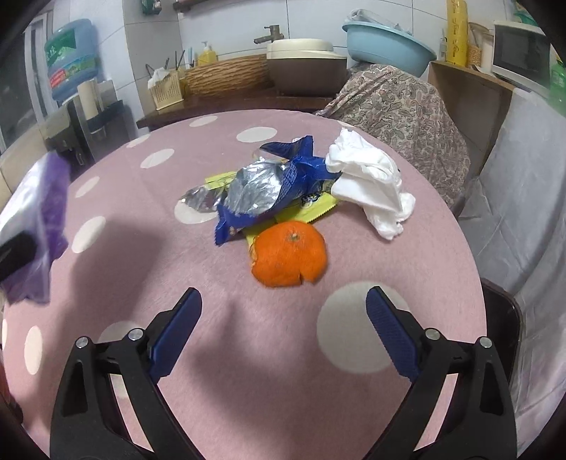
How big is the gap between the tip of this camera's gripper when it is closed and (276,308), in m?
0.03

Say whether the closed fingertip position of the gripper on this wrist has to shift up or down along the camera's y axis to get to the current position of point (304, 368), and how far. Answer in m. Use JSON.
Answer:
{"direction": "down", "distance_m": 0.049}

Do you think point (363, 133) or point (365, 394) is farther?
point (363, 133)

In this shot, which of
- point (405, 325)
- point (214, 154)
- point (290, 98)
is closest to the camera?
point (405, 325)

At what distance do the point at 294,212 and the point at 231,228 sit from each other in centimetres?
5.8

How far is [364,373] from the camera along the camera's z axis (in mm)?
108

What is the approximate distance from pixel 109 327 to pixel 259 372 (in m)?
0.14

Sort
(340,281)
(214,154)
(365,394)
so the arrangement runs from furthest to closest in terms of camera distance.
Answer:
(214,154) → (340,281) → (365,394)

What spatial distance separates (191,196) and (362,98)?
55.1cm

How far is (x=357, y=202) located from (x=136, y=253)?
0.705 ft

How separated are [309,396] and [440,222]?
0.20m

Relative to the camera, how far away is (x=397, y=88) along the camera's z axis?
461mm

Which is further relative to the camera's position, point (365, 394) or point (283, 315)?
point (283, 315)

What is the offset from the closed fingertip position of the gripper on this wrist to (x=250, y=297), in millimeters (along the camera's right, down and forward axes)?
(-25, 13, 22)

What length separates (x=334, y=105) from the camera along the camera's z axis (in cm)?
53.7

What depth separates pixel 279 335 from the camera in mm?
131

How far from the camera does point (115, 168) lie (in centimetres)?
34.1

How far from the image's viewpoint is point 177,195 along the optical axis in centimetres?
24.5

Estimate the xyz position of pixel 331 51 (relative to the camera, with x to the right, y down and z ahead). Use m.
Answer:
(0.138, -0.517, 0.468)

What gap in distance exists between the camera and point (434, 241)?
0.17 meters

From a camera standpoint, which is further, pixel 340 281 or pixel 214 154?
pixel 214 154

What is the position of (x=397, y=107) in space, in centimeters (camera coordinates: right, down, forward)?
(33.2, -35.6, 49.9)

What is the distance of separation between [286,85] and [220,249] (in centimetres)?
56.4

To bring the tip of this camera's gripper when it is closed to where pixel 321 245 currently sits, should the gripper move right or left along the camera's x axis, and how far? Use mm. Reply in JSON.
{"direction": "right", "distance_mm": 25}

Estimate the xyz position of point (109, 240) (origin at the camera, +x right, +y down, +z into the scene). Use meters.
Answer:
(-0.210, 0.014, 0.201)

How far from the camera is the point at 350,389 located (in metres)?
0.10

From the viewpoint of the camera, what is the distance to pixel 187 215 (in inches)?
8.57
